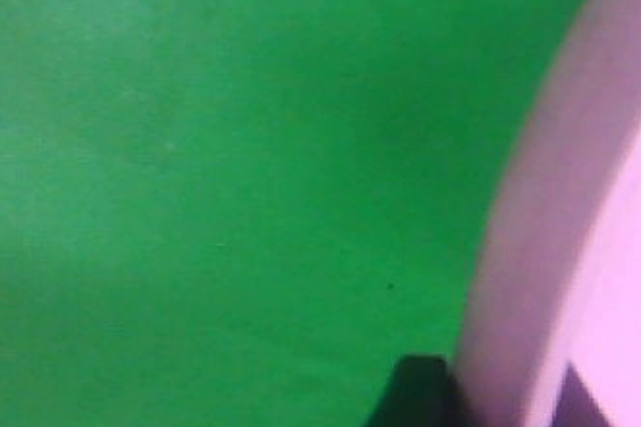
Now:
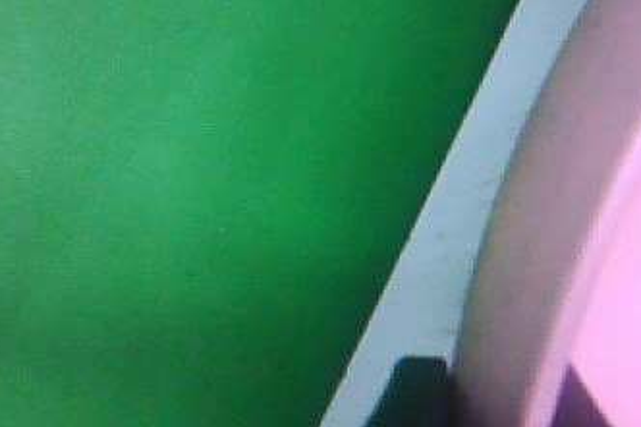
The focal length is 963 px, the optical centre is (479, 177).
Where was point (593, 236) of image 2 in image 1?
moved
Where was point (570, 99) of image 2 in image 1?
moved
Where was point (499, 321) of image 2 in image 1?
moved
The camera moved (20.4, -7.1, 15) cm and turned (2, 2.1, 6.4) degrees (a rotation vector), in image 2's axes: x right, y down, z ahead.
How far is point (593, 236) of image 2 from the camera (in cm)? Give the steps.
Same point in image 1: it moved, so can't triangulate
Estimated depth ≈ 8.8 cm
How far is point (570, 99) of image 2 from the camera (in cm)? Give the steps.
Same point in image 1: it moved, so can't triangulate
Estimated depth ≈ 9.8 cm
